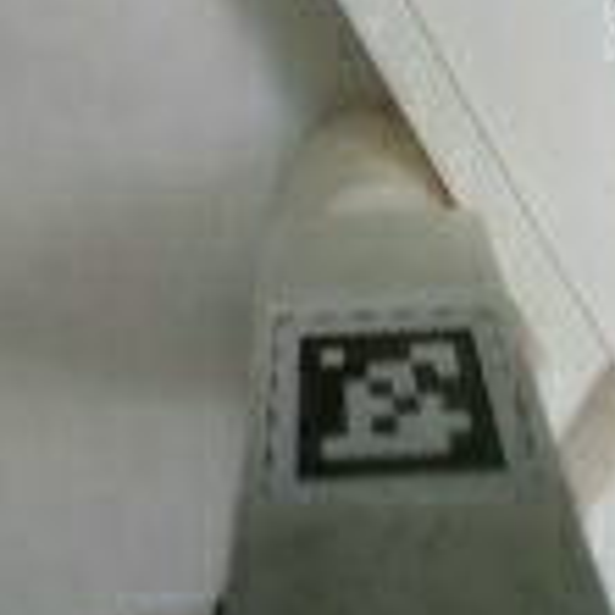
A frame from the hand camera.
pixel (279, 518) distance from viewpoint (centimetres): 8
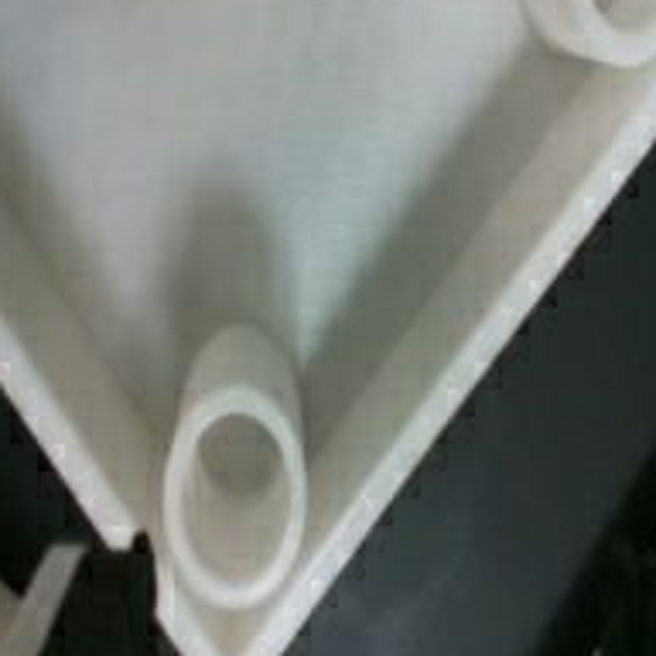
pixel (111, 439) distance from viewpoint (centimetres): 13
